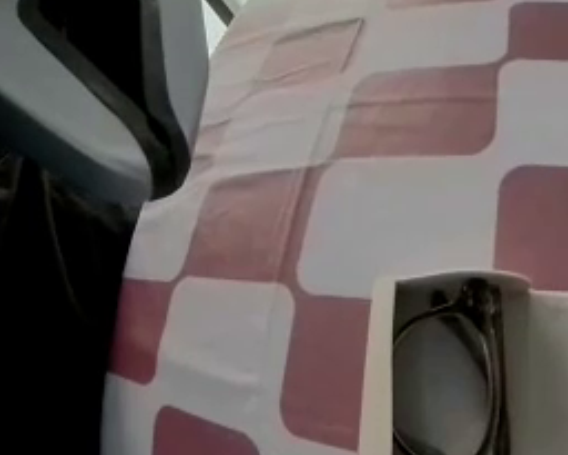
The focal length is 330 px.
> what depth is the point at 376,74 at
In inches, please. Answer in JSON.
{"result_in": 7.9}
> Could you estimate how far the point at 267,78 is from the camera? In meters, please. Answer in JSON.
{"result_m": 0.265}
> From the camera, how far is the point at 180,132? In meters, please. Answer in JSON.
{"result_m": 0.108}
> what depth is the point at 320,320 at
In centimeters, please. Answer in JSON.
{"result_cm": 15.0}
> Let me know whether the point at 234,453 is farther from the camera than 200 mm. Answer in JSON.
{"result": false}
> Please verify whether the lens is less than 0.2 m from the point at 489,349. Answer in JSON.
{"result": true}
